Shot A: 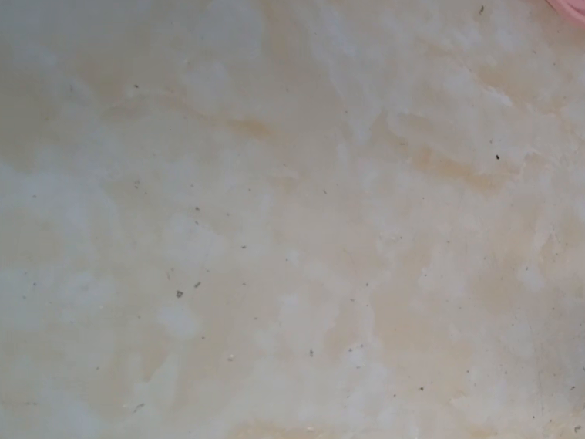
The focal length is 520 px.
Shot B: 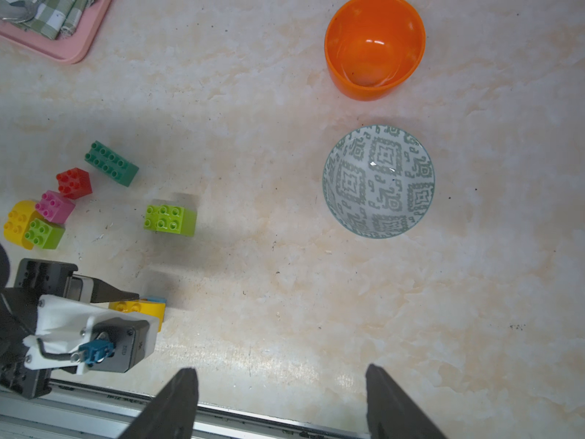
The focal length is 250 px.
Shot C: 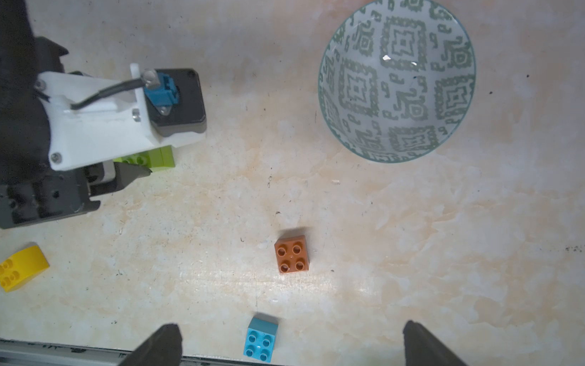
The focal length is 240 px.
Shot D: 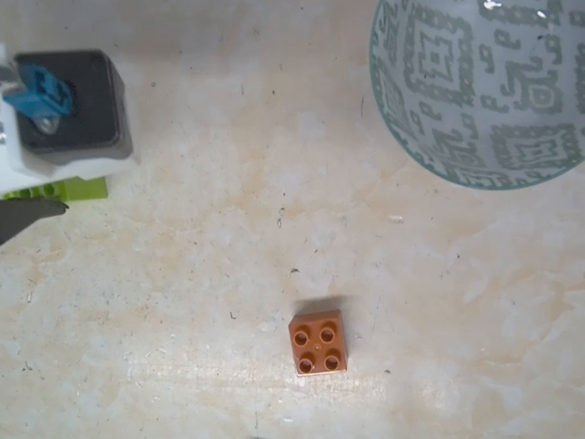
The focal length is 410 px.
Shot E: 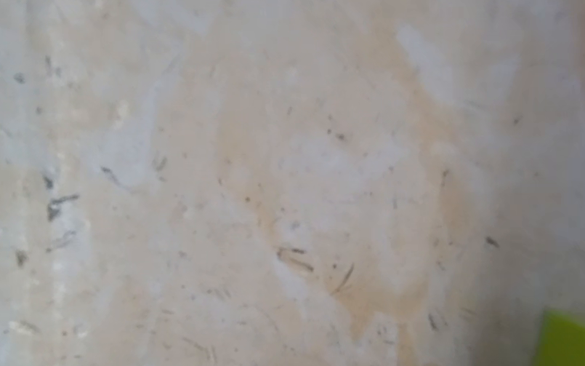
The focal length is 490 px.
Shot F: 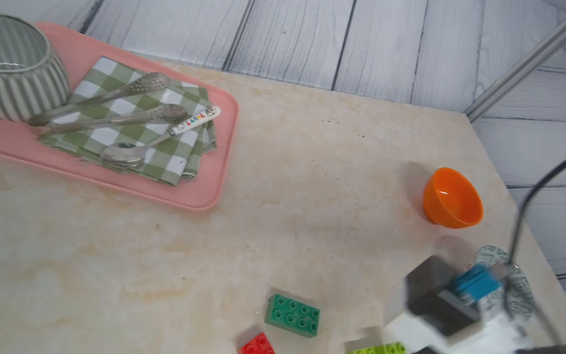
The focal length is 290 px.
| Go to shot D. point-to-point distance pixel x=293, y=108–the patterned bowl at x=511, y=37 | 12.1 centimeters |
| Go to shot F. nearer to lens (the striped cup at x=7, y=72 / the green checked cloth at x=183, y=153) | the striped cup |
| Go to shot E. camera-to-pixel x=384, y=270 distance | 10.4 centimeters |
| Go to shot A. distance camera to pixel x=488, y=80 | 26.4 centimeters |
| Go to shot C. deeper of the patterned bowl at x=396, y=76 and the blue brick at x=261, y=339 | the blue brick |
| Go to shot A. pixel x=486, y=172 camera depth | 26.1 centimeters |
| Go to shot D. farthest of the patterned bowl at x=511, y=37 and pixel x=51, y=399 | pixel x=51, y=399 |
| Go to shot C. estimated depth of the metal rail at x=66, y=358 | 31.3 centimeters |
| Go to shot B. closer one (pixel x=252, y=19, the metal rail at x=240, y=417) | the metal rail at x=240, y=417 |
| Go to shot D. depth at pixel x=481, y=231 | 23.7 centimeters |
